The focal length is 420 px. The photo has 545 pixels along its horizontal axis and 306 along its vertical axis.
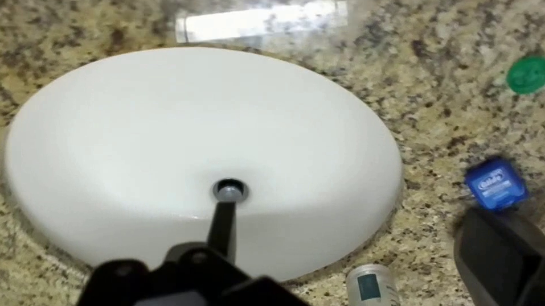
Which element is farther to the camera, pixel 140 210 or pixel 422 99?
pixel 140 210

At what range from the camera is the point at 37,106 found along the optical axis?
0.374 m

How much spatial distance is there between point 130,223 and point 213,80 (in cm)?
21.3

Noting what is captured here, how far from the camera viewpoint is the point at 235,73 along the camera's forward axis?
352 mm

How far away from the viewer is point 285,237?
1.585 feet

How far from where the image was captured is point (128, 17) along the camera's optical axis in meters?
0.324

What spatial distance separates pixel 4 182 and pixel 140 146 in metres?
0.154

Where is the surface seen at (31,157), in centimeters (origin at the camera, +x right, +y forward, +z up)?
(-23.6, 41.1, -0.5)

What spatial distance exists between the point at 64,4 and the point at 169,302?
28.8 cm

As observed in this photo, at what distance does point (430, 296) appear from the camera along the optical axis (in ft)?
1.742

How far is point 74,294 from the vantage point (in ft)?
1.774

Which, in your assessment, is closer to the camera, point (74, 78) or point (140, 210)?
point (74, 78)

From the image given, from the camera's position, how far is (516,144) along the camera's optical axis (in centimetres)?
38.7

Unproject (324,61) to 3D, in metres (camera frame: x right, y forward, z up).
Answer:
(0.042, 0.342, 0.074)

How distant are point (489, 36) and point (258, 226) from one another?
291 millimetres

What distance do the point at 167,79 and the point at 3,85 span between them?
13.9 cm

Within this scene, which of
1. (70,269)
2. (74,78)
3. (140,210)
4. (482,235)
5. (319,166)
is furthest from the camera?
(70,269)

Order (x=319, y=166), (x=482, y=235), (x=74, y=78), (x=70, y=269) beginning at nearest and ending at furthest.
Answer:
(x=482, y=235), (x=74, y=78), (x=319, y=166), (x=70, y=269)

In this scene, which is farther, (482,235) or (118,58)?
(118,58)

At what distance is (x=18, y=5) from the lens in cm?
32.0

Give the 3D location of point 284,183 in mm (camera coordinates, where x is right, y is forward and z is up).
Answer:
(12, 428, -31)

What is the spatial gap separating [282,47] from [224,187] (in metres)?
0.162

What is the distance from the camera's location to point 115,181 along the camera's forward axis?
431 mm
